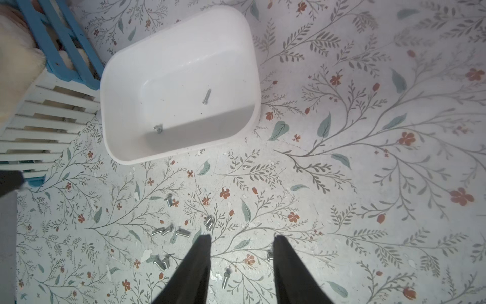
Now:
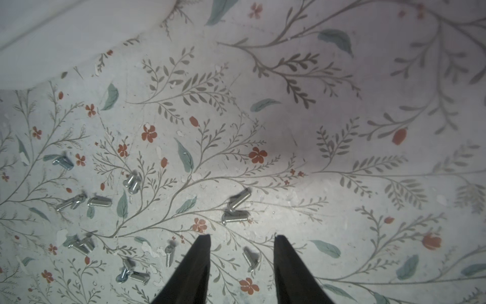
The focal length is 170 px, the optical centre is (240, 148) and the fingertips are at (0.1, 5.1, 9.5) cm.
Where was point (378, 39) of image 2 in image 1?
[364, 162]
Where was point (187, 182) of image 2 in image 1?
[245, 227]
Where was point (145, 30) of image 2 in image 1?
[233, 137]
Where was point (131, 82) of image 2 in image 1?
[219, 162]
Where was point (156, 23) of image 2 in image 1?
[240, 135]
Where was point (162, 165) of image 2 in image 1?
[230, 214]
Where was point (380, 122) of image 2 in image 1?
[369, 208]
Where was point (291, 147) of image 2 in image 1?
[314, 215]
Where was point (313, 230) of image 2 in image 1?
[328, 274]
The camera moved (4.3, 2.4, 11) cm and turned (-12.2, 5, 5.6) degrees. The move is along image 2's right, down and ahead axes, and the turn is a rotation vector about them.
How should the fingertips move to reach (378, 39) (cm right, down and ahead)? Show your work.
Match in image 1: (364, 162)
Lens distortion: small, but non-square pixels can throw off triangulation
Estimated depth ~ 11.5 cm
Right of the camera ~ 9.3 cm
Down from the camera ~ -6.9 cm
Offset = (right, down, depth) - fingertips = (9.3, -6.9, 11.5) - (0.1, 5.1, 9.5) = (9.2, -12.0, 2.0) cm
Between the fingers? no
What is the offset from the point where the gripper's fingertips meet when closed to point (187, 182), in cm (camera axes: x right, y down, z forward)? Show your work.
Match in image 1: (245, 227)
Lens distortion: small
With the camera's turn undone = (245, 227) rotated by (12.2, -5, -5.6) degrees = (236, 186)
Shift in x = 236 - 187 = 49 px
Pixels from centre = 236 - 240 = -4 px
Depth = (focal length * move right - pixels from centre * move ahead) / shift = (170 * 4.3 - (-4) * 11) / 49 = (731 - (-44)) / 49 = 775 / 49 = 15.8 cm
Right of the camera ~ -4.9 cm
Down from the camera ~ 2.9 cm
Offset = (right, down, depth) - fingertips = (-4.9, 2.9, 15.8) - (0.1, 5.1, 9.5) = (-5.0, -2.2, 6.3) cm
Between the fingers? no
